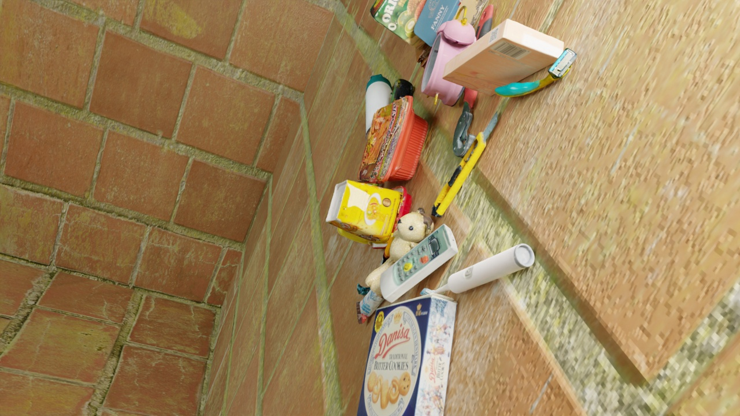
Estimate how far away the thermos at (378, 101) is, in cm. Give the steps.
Edges: (380, 74), (365, 135)
Real size across the view ≈ 14.2 cm
Size in pixels = √((380 − 365)² + (135 − 74)²) = 63 px
Focal length ≈ 530 px
Depth = focal length × real size / size in pixels = 530 × 14.2 / 63 = 119.5 cm
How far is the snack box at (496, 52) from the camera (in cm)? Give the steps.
Edges: (443, 78), (563, 43)
Real size across the view ≈ 16.6 cm
Size in pixels = √((563 − 443)² + (78 − 43)²) = 125 px
Depth = focal length × real size / size in pixels = 530 × 16.6 / 125 = 70.4 cm
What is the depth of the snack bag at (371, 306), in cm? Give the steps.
Edges: (380, 296), (358, 322)
Real size across the view ≈ 6.1 cm
Size in pixels = √((380 − 358)² + (322 − 296)²) = 34 px
Depth = focal length × real size / size in pixels = 530 × 6.1 / 34 = 95.1 cm
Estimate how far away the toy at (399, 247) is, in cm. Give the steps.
Edges: (425, 213), (367, 286)
Real size across the view ≈ 14.8 cm
Size in pixels = √((425 − 367)² + (286 − 213)²) = 93 px
Depth = focal length × real size / size in pixels = 530 × 14.8 / 93 = 84.3 cm
